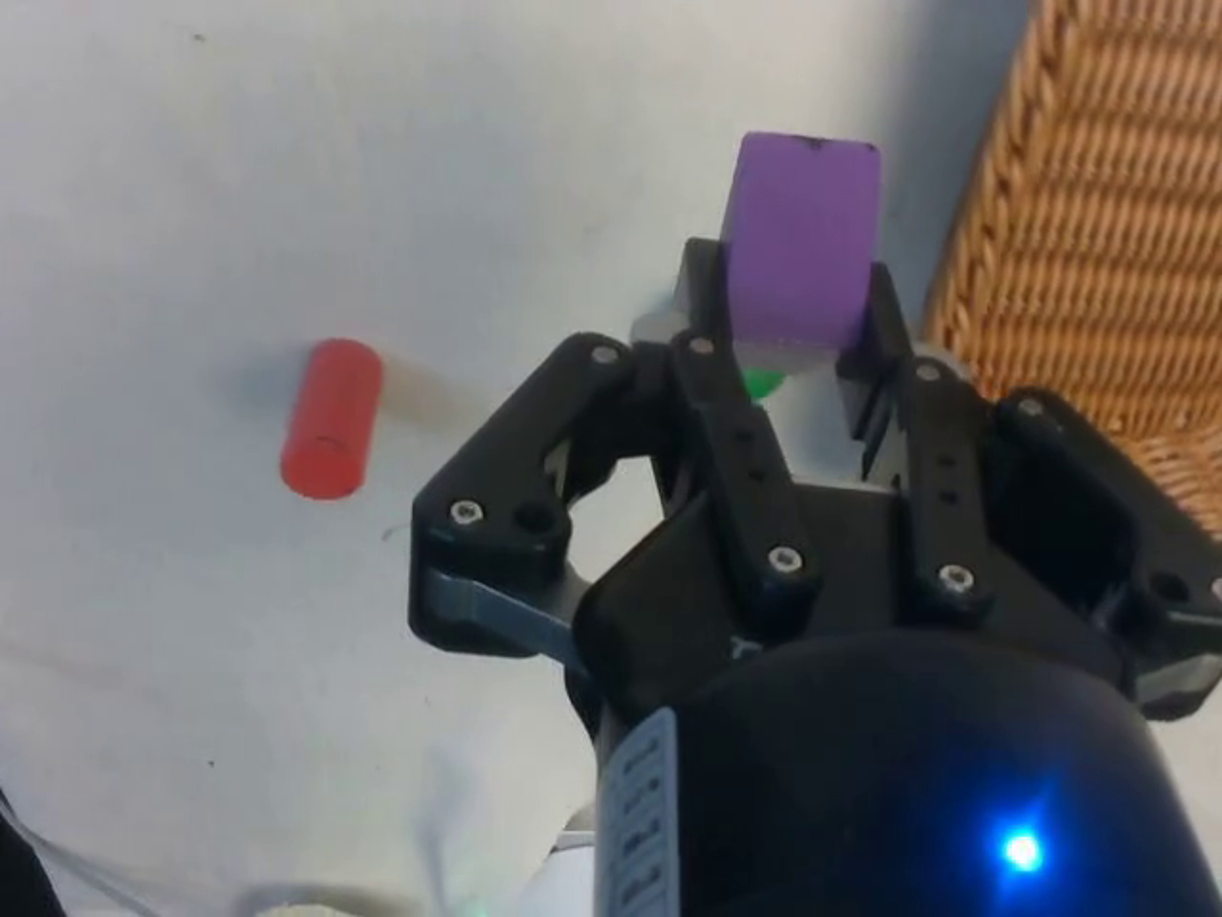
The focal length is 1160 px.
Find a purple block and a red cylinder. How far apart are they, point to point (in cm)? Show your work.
Purple block: pixel (804, 277), depth: about 22.3 cm
Red cylinder: pixel (325, 457), depth: about 39.9 cm
Difference in the image plane: about 13.9 cm
Depth difference = 39.9 - 22.3 = 17.6 cm
Distance = sqrt(difference in the image plane^2 + depth difference^2) = sqrt(13.9^2 + 17.6^2) = 22.4 cm
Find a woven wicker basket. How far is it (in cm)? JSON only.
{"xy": [1079, 276], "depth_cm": 40.9}
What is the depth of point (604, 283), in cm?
42.5
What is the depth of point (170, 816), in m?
0.674
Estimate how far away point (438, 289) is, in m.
0.425
